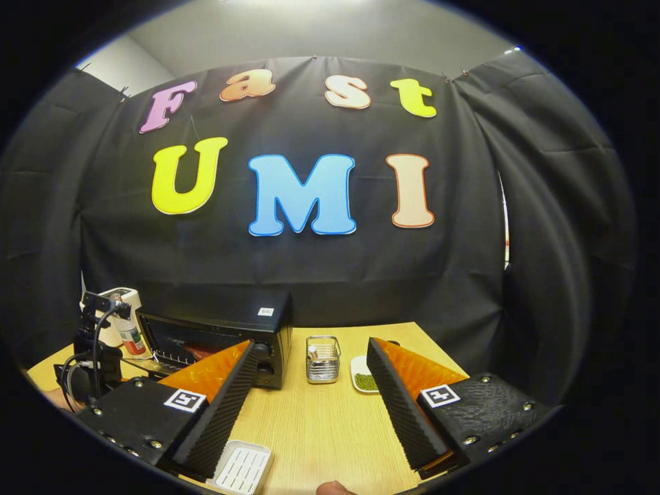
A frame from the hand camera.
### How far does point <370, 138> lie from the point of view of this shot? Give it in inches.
around 26.7 inches

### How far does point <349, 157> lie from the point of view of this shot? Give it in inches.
around 26.5 inches

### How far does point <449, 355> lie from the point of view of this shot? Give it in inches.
around 27.0 inches

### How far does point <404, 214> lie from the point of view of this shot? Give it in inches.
around 27.5 inches

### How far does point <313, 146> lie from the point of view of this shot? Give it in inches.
around 26.0 inches

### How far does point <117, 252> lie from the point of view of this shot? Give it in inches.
around 21.3 inches

